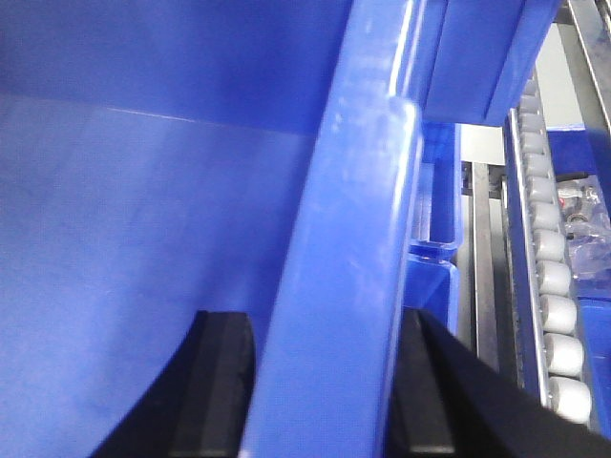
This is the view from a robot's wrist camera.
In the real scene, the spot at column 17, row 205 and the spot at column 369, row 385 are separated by 28.7 centimeters, point to point.
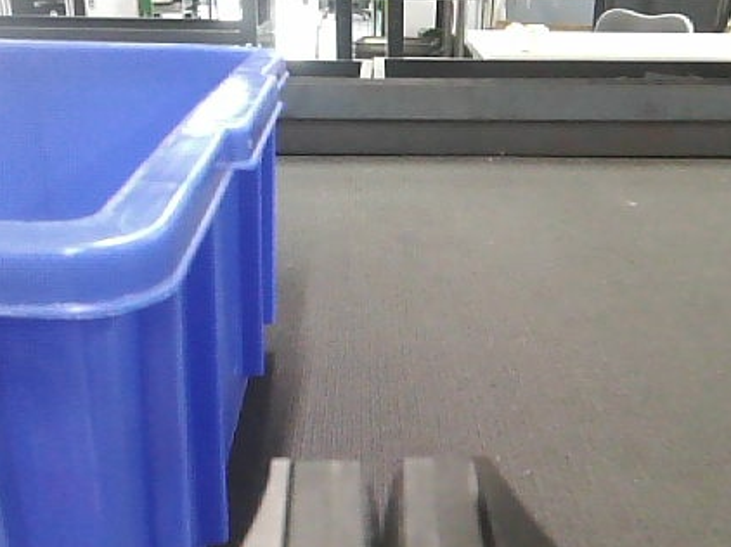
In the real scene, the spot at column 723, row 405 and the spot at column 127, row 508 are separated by 34.7 centimeters, point to point.
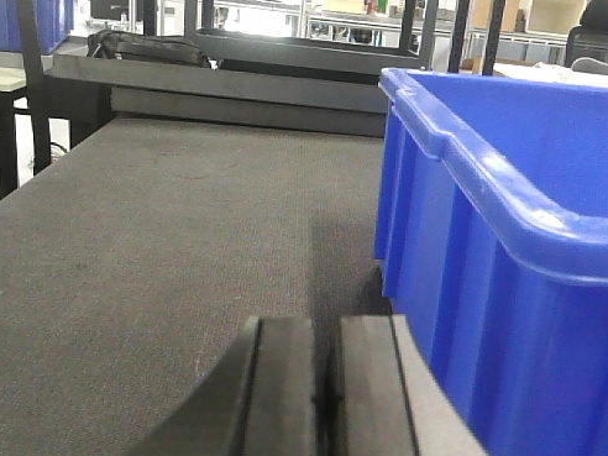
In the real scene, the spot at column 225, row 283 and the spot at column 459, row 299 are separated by 23.9 centimeters, point to point.
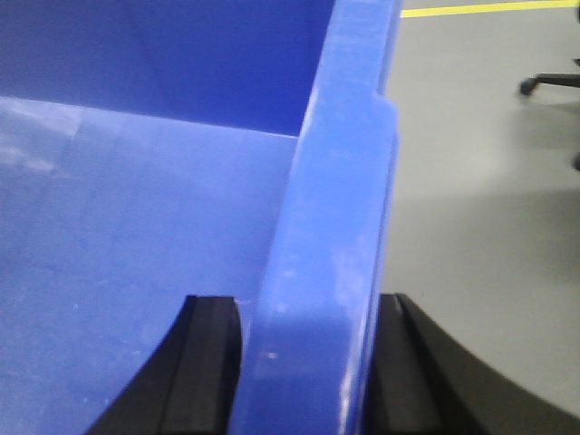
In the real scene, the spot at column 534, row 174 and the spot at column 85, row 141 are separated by 149.0 centimeters, point to point.
